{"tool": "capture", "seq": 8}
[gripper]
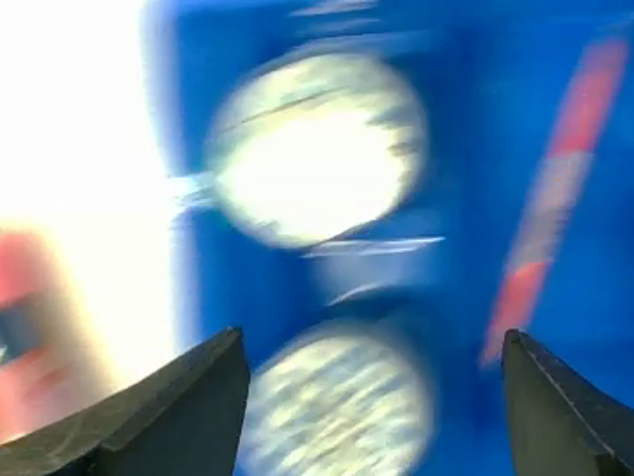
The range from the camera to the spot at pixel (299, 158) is 24.0 cm.
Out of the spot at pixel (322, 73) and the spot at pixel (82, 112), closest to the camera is the spot at pixel (322, 73).
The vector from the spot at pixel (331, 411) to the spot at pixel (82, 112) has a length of 19.2 cm.
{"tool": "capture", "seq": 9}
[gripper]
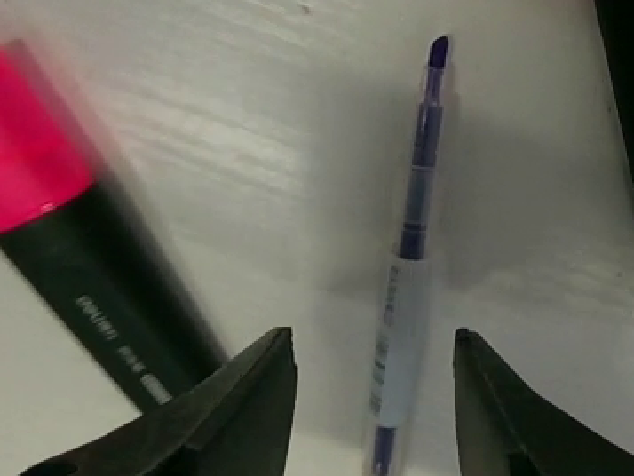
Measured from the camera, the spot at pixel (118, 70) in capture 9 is 14.7 cm away.
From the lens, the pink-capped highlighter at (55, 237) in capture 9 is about 15.1 cm away.
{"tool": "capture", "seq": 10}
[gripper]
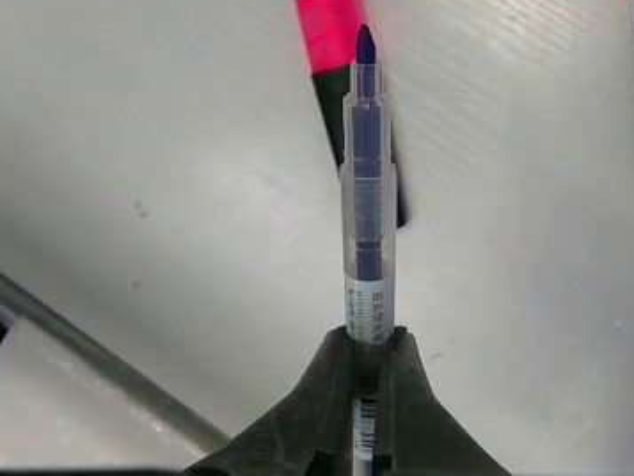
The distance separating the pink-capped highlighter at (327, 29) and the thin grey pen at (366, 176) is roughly 18.3 cm.
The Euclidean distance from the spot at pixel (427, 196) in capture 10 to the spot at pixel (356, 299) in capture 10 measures 17.9 cm.
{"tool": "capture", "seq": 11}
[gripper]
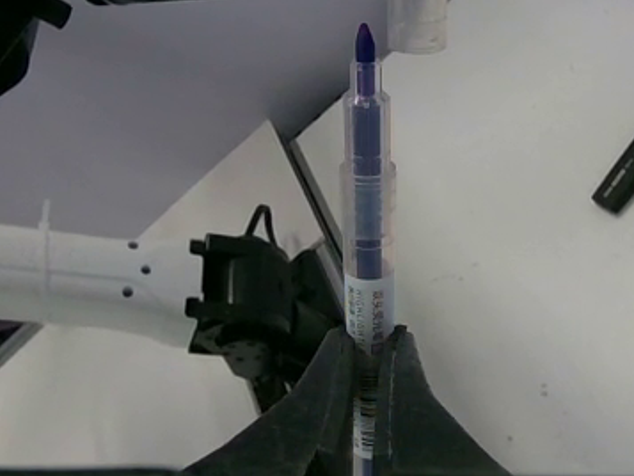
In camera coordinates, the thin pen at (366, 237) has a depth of 12.7 cm.
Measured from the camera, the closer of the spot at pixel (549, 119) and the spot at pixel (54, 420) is the spot at pixel (549, 119).
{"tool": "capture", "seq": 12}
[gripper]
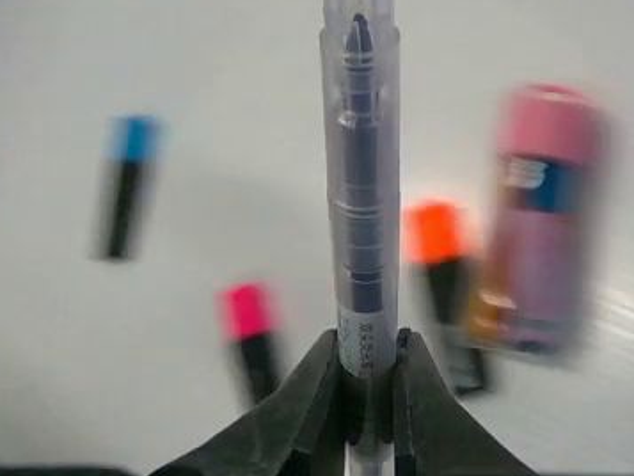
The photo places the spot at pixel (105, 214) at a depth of 52.5 cm.
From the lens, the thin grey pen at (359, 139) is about 9.8 cm away.
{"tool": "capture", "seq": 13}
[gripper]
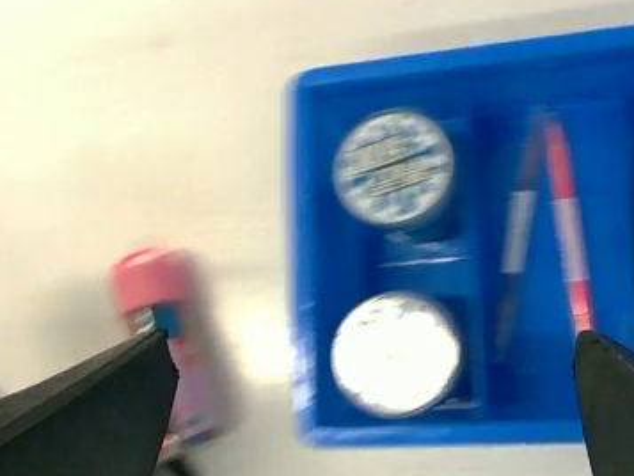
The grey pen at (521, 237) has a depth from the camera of 39.5 cm.
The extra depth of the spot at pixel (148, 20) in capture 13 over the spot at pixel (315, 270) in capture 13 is 15.8 cm.
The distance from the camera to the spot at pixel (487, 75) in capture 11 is 61.3 cm.
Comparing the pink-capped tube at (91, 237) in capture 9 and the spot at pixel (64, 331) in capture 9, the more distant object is the spot at pixel (64, 331) in capture 9.
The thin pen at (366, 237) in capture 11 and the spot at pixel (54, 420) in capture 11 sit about 77.1 cm from each other.
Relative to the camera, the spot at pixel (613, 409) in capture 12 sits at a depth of 31.1 cm.
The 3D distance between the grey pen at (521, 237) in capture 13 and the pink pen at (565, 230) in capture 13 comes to 2.6 cm.
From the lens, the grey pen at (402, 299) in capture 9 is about 16.1 cm away.
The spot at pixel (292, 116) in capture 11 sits 79.1 cm from the camera.
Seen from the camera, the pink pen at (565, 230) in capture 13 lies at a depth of 38.5 cm.
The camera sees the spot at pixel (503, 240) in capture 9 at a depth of 14.9 cm.
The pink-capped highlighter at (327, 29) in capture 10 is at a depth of 29.0 cm.
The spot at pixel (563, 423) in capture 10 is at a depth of 30.7 cm.
